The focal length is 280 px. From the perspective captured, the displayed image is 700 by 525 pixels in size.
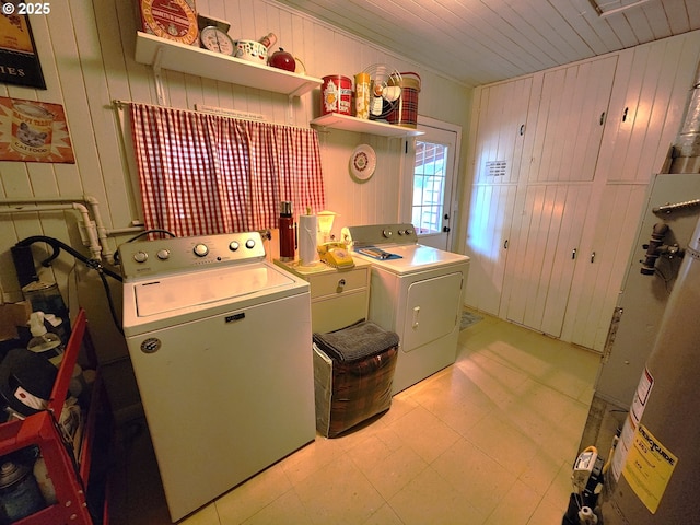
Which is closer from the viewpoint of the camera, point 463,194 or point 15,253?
point 15,253

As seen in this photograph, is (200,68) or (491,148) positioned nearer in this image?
(200,68)

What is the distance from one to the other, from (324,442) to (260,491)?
40 cm

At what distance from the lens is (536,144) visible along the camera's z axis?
274 cm

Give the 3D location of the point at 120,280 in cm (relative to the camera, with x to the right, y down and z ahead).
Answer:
(-122, 10, 152)

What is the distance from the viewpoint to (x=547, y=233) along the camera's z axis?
2.78 meters

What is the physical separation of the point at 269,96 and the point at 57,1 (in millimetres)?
992

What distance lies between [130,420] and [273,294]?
1412 millimetres

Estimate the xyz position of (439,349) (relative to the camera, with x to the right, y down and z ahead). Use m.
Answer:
(0.70, 0.68, 2.23)

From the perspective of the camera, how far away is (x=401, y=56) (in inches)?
96.7

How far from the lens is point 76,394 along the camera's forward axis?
119cm

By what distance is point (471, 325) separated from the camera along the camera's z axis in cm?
311

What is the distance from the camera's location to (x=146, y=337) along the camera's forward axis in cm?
100

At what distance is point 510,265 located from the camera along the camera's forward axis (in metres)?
3.10

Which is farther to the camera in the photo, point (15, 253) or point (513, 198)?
point (513, 198)

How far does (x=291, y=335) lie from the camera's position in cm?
135

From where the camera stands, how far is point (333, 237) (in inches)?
93.4

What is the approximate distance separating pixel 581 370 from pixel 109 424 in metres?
3.38

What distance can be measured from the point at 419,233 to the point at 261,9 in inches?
89.7

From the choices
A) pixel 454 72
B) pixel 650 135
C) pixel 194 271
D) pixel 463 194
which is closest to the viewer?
pixel 194 271

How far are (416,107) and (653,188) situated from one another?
1.56 m

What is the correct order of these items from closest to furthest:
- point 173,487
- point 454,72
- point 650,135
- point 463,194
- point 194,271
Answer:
1. point 173,487
2. point 194,271
3. point 650,135
4. point 454,72
5. point 463,194

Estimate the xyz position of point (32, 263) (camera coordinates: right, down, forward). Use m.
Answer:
(-1.48, 0.00, 1.33)
